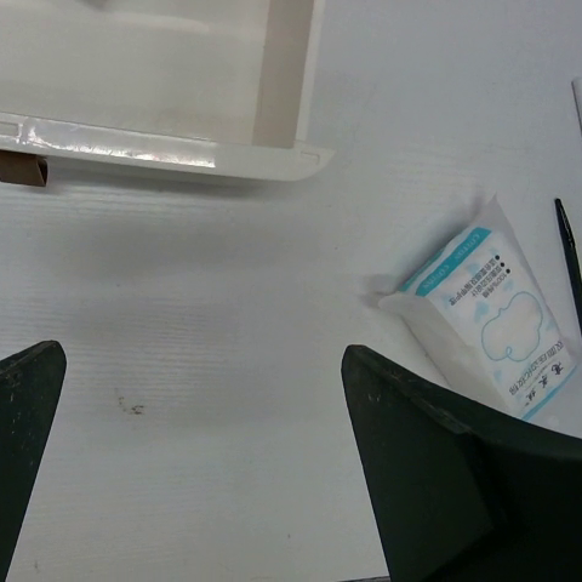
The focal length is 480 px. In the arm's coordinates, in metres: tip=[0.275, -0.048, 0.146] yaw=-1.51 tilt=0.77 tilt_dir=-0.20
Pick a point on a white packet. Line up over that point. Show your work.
White packet: at (498, 329)
Where the gripper would land: (158, 295)
Offset right in the picture ≈ 0.195 m
Offset up in the picture ≈ -0.020 m
Picture right, in the arm's axes = (cos(yaw), sin(yaw)) = (cos(-1.51), sin(-1.51)) = (0.061, -0.998)
Picture up, in the arm's axes = (-sin(yaw), cos(yaw)) = (0.998, 0.061)
Move = offset right × picture right + offset up × picture up = 0.195 × (0.061, -0.998) + (-0.020) × (0.998, 0.061) = (-0.008, -0.196) m
Goal = tip + move = (0.275, -0.048) + (-0.008, -0.196) = (0.267, -0.244) m
Length of the move = √((-0.008)² + (-0.196)²) = 0.196 m
Lined up already (within 0.02 m)? 0.196 ≥ 0.02, so no
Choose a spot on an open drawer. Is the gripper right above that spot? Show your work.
Open drawer: at (81, 135)
Where the gripper would land: (158, 295)
Offset right in the picture ≈ -0.038 m
Offset up in the picture ≈ 0.074 m
Picture right, in the arm's axes = (cos(yaw), sin(yaw)) = (cos(-1.51), sin(-1.51)) = (0.061, -0.998)
Picture up, in the arm's axes = (-sin(yaw), cos(yaw)) = (0.998, 0.061)
Move = offset right × picture right + offset up × picture up = -0.038 × (0.061, -0.998) + 0.074 × (0.998, 0.061) = (0.072, 0.042) m
Goal = tip + move = (0.275, -0.048) + (0.072, 0.042) = (0.347, -0.006) m
Length of the move = √(0.072² + 0.042²) = 0.083 m
Lined up (within 0.02 m)? 0.083 ≥ 0.02, so no
